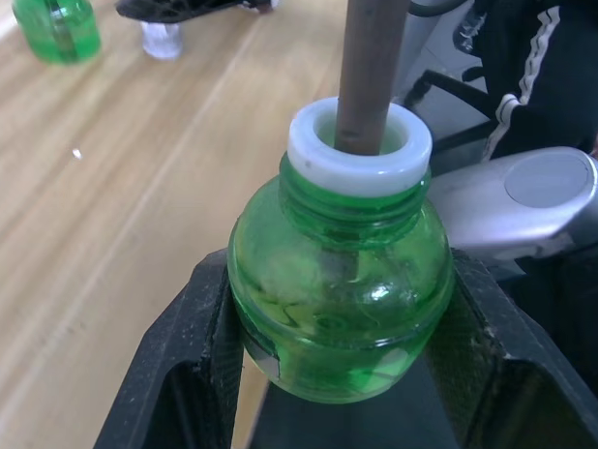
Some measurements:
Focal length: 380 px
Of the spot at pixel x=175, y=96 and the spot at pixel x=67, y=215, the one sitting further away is the spot at pixel x=175, y=96.
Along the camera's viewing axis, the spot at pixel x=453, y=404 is 71 millimeters out.
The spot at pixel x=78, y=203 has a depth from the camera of 204 millimeters.
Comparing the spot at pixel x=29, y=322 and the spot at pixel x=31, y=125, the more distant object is the spot at pixel x=31, y=125.
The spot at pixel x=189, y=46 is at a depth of 281 millimeters.
